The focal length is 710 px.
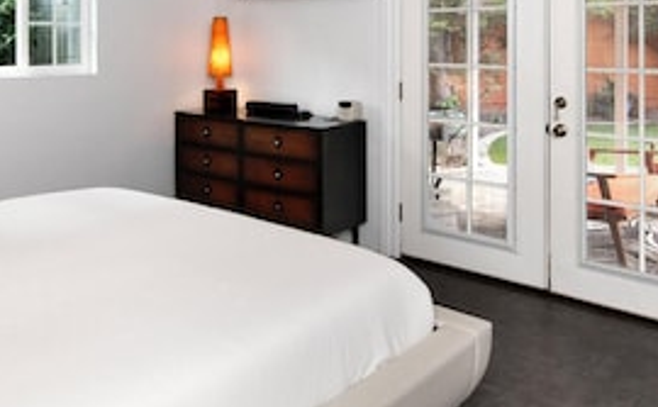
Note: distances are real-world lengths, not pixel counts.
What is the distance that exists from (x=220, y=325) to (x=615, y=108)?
2389mm

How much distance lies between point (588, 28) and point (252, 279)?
88.2 inches

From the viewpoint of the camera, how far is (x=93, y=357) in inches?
59.5

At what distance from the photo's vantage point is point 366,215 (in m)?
4.38

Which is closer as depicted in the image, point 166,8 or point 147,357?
point 147,357

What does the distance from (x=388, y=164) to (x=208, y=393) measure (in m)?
2.85

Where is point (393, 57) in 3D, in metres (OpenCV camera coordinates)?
(0.37, -0.86, 4.09)

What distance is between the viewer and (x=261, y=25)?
184 inches

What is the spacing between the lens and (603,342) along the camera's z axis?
3176mm

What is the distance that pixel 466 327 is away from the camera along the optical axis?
2283 millimetres

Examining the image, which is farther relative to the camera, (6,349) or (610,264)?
(610,264)

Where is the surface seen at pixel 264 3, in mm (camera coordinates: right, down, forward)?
(-435, -1342, 4635)

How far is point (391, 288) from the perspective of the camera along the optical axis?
2.10 meters

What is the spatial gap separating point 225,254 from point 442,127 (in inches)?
83.3

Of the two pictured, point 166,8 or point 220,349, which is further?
point 166,8

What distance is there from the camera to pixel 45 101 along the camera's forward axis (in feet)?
13.3

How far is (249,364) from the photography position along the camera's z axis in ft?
5.28

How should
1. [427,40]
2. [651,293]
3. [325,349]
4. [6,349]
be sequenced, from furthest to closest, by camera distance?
[427,40]
[651,293]
[325,349]
[6,349]

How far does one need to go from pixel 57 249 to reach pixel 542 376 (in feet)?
6.03

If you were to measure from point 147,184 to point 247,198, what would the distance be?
2.58ft

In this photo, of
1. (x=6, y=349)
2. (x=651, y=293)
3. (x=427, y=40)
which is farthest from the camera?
(x=427, y=40)

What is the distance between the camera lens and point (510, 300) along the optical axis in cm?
364

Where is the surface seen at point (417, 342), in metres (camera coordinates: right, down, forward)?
(0.26, 0.39, 2.15)
